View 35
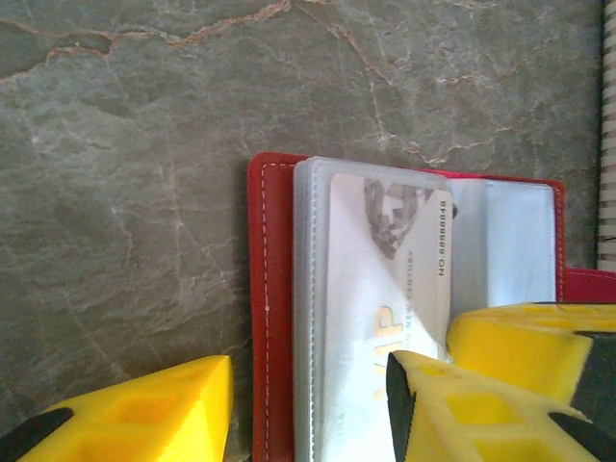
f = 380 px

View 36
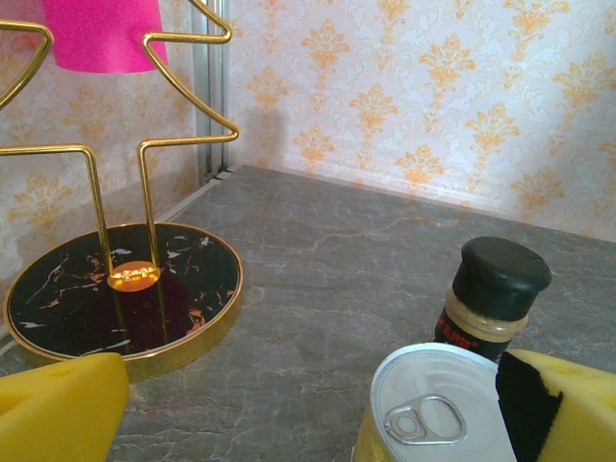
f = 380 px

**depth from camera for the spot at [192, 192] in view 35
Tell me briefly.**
Estimated at 3.7 in.

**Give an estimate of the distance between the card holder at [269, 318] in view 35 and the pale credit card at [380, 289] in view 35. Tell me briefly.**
Around 1.3 in.

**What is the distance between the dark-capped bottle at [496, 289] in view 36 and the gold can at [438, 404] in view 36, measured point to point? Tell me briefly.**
2.3 in or so.

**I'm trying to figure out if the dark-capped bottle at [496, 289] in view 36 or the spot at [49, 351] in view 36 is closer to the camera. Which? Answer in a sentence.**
The dark-capped bottle at [496, 289] in view 36 is closer.

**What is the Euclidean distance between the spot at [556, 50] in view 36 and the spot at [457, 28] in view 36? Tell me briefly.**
About 4.0 in, straight-line.

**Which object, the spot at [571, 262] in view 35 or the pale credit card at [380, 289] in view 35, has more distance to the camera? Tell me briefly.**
the spot at [571, 262] in view 35

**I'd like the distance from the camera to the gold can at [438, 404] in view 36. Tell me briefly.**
6.2 in from the camera.

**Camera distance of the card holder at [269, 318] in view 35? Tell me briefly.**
About 3.9 in.

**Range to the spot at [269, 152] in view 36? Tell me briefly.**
Looks like 21.3 in.

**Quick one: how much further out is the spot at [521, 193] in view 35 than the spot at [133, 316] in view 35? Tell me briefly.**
2.5 in, approximately.

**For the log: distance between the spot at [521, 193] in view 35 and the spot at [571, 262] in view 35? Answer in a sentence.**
I'd say 3.0 in.

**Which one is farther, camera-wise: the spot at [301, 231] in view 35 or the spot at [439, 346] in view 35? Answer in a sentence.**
It would be the spot at [439, 346] in view 35.

